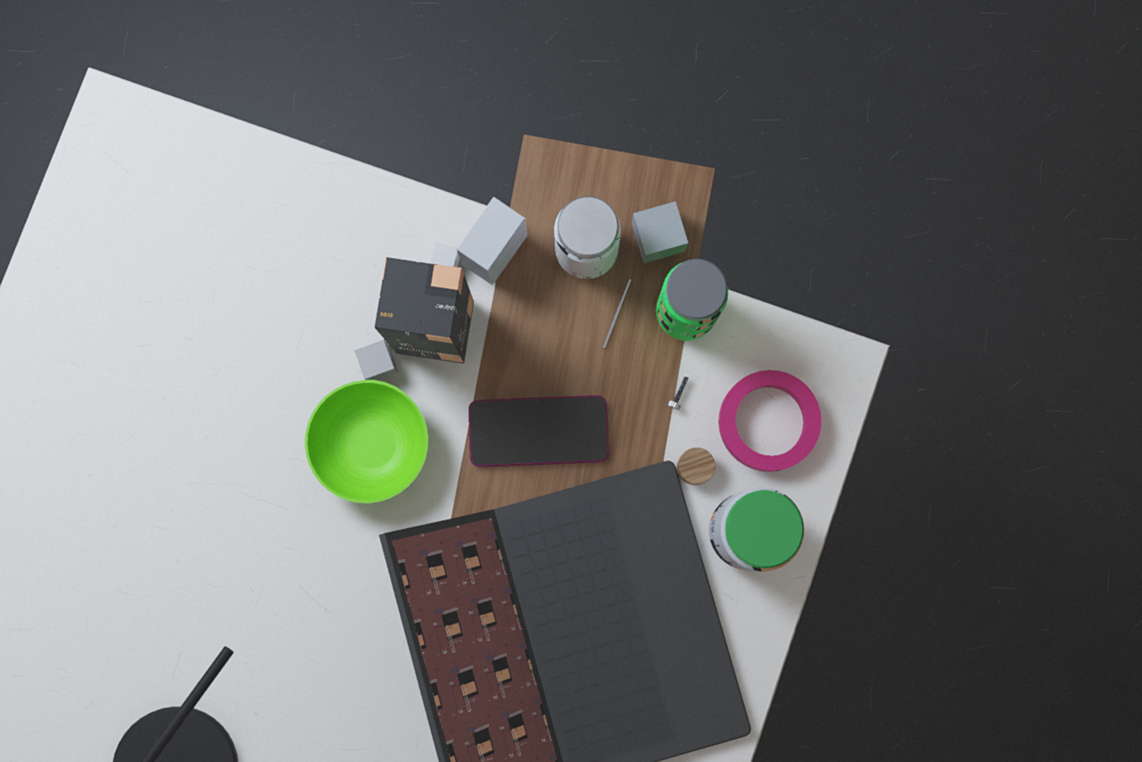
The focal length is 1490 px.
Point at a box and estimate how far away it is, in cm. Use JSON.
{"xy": [492, 241], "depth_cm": 155.3}
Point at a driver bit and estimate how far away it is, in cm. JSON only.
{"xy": [616, 313], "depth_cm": 162.9}
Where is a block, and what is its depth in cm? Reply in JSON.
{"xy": [376, 360], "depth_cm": 159.3}
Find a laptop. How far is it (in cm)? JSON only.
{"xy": [567, 627], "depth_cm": 158.2}
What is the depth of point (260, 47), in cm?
242.8
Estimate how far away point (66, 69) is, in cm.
242.4
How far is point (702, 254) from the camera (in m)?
2.390
